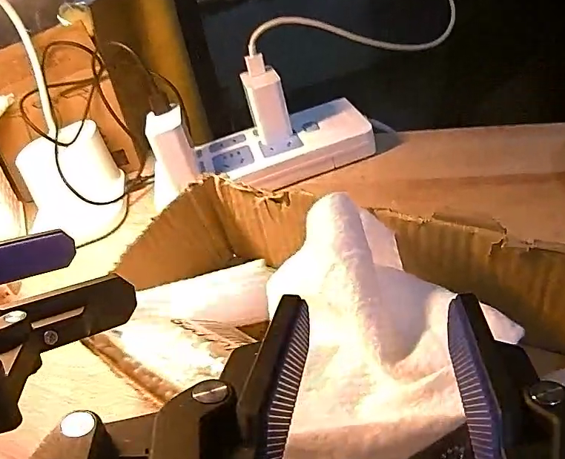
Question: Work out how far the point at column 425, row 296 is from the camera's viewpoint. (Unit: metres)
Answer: 0.182

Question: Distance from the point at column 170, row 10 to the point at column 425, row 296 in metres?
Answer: 0.421

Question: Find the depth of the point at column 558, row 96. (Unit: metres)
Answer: 0.797

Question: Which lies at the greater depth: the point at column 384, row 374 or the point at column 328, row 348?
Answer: point at column 328, row 348

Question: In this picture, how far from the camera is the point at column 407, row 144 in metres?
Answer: 0.381

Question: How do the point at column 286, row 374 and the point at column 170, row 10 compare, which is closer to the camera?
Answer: point at column 286, row 374

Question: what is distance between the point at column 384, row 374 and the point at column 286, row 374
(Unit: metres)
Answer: 0.079

